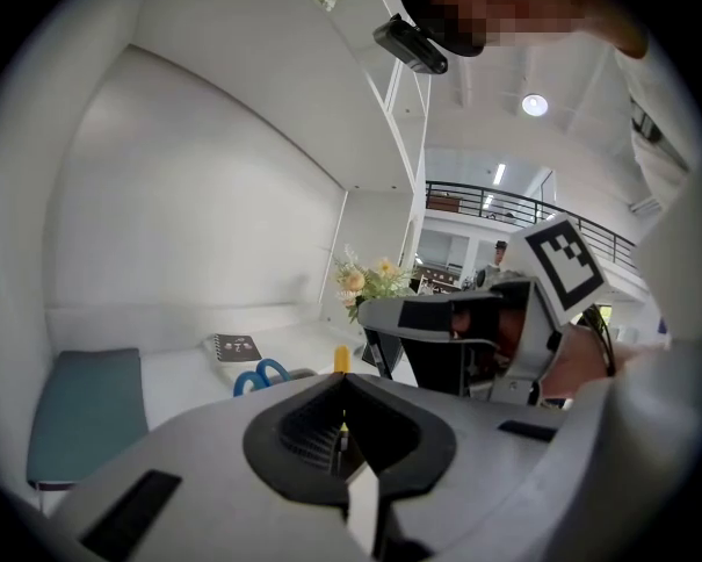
Question: What distance is the spot at pixel (236, 348) from the camera at? I need it in inches.
Answer: 11.3 inches

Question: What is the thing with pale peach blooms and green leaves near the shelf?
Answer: It is a bunch of flowers.

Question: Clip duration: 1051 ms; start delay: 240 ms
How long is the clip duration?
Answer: The clip duration is 1051 ms.

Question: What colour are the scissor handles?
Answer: The scissor handles are blue.

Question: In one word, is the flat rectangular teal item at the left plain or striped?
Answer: Plain

